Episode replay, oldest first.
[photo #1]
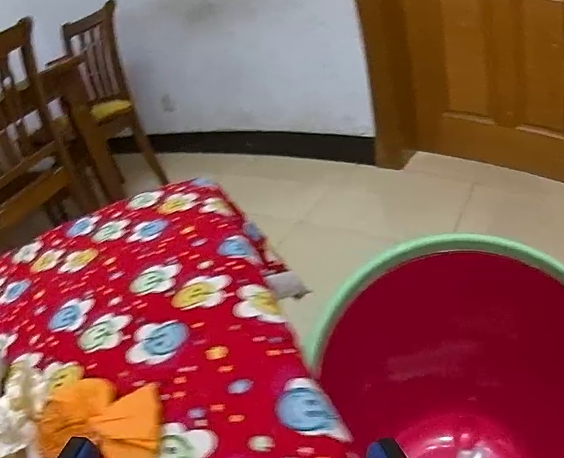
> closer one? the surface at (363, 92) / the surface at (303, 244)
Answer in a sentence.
Between the surface at (363, 92) and the surface at (303, 244), the lens is nearest to the surface at (303, 244).
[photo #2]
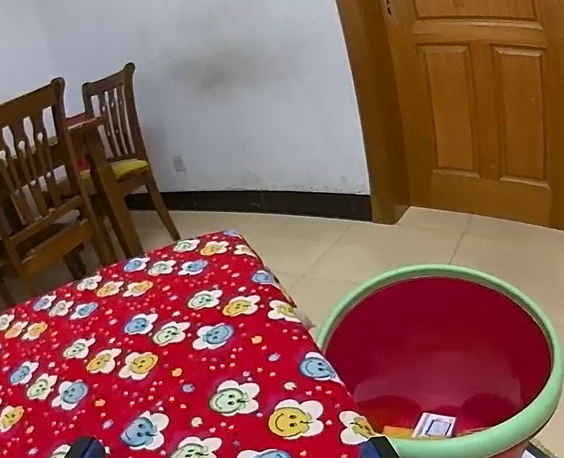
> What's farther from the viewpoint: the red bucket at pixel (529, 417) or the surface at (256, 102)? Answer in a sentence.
Given the red bucket at pixel (529, 417) and the surface at (256, 102), the farther one from the lens is the surface at (256, 102).
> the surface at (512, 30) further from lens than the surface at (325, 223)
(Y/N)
N.
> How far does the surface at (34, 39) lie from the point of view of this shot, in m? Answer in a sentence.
Relative to the camera, the surface at (34, 39) sits at a depth of 2.39 m.
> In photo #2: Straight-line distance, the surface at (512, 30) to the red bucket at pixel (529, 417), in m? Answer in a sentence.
Between the surface at (512, 30) and the red bucket at pixel (529, 417), the distance is 1.62 m.
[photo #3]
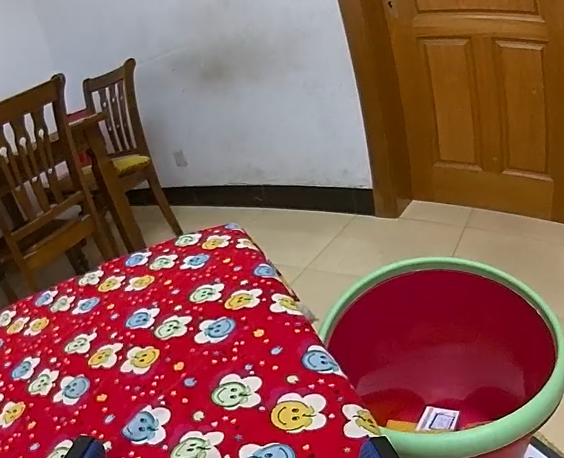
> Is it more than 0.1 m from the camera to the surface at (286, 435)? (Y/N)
Y.
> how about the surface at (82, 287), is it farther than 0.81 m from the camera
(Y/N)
N.
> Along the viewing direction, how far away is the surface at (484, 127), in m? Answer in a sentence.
From where the picture was taken, the surface at (484, 127) is about 1.61 m away.
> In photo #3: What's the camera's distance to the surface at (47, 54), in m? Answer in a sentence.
The surface at (47, 54) appears at a camera distance of 2.49 m.
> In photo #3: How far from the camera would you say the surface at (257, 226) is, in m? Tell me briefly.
The depth of the surface at (257, 226) is 2.01 m.
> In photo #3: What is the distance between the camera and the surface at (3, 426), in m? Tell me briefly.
The surface at (3, 426) sits 0.30 m from the camera.
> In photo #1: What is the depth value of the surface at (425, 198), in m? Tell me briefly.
The surface at (425, 198) is at a depth of 1.46 m.
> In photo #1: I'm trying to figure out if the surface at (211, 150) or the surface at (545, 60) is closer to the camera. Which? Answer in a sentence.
Between the surface at (211, 150) and the surface at (545, 60), the lens is nearest to the surface at (545, 60).
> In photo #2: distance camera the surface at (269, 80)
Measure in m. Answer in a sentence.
The camera is separated from the surface at (269, 80) by 1.84 m.
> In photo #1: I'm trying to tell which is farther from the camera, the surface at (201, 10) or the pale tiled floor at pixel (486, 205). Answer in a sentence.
Between the pale tiled floor at pixel (486, 205) and the surface at (201, 10), the one that lies farther from the camera is the surface at (201, 10).
